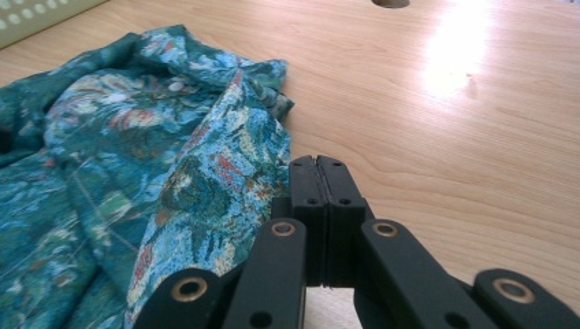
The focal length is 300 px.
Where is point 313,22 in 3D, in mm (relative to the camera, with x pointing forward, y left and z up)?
(356, -30, 170)

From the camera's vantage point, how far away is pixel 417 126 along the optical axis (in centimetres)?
23.4

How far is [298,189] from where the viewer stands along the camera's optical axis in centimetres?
8.8

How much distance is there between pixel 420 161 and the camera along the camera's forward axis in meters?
0.211

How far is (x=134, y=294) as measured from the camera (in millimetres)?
108

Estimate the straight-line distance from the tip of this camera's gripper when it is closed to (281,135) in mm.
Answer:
86

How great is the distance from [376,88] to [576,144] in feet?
0.499

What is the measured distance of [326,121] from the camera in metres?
0.239

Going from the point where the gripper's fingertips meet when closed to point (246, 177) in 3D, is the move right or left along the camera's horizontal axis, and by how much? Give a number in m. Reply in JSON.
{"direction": "left", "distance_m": 0.032}

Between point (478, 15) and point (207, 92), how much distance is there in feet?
1.129

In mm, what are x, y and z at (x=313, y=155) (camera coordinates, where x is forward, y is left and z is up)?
(216, -18, 6)

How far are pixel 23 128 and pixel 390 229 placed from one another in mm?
262

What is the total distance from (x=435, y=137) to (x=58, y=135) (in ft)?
0.878

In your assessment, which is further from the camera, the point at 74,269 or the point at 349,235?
the point at 74,269

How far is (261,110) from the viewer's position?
0.193 metres

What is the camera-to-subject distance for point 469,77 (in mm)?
277

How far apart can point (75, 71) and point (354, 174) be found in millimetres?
229

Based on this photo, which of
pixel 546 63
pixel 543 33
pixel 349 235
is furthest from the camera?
pixel 543 33

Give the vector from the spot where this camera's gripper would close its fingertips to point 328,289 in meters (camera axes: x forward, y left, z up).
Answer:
(0.043, -0.012, -0.059)

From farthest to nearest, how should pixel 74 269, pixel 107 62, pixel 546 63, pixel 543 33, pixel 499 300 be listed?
pixel 543 33 > pixel 546 63 > pixel 107 62 > pixel 74 269 > pixel 499 300

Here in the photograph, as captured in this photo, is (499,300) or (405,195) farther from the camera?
(405,195)

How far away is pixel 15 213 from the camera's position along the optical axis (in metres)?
0.179

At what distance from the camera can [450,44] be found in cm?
31.7

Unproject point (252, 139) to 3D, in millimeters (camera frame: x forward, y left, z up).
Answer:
(176, 22, 15)

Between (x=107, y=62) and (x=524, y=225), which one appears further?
(x=107, y=62)

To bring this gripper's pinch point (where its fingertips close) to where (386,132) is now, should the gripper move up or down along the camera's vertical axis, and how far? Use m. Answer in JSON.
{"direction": "up", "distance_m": 0.031}

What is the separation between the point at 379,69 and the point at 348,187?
234 millimetres
